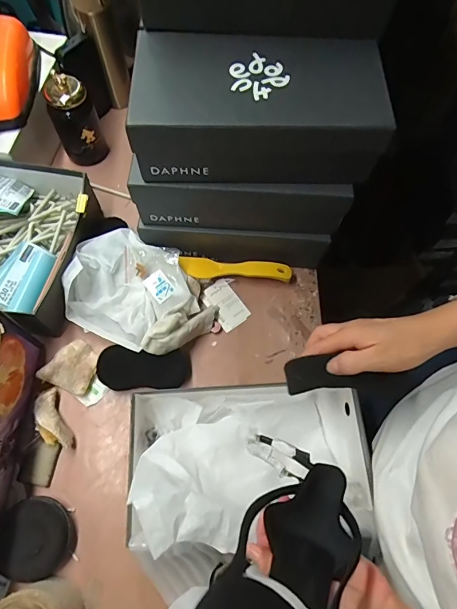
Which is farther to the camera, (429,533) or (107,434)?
(107,434)

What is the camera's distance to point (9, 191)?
643mm

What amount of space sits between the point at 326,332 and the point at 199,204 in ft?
0.842

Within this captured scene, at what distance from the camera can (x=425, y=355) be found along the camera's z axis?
1.221 ft

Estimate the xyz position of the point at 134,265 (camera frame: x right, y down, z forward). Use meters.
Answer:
(-0.146, -0.060, 0.615)

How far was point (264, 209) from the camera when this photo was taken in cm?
56.0

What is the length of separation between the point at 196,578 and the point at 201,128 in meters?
0.540

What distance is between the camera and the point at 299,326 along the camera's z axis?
2.095 feet

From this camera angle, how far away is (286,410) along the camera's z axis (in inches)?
22.36

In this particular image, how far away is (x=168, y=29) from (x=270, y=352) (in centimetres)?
45.8

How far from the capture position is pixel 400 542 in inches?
15.10

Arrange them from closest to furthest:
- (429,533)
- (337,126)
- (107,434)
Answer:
(429,533), (337,126), (107,434)

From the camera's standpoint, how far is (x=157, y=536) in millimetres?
373

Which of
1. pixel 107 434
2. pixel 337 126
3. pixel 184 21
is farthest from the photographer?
pixel 107 434

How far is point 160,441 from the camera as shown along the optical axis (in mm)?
501

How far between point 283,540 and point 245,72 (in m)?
0.494

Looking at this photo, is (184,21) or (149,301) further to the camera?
(149,301)

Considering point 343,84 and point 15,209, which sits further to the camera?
point 15,209

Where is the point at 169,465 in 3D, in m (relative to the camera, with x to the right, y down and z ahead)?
(-0.070, 0.191, 0.467)

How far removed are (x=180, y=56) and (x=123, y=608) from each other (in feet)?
2.268

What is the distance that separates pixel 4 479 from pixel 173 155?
47.1 centimetres

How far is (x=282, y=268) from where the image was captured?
2.097 ft

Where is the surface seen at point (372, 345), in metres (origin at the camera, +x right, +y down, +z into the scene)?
(0.140, 0.040, 0.383)
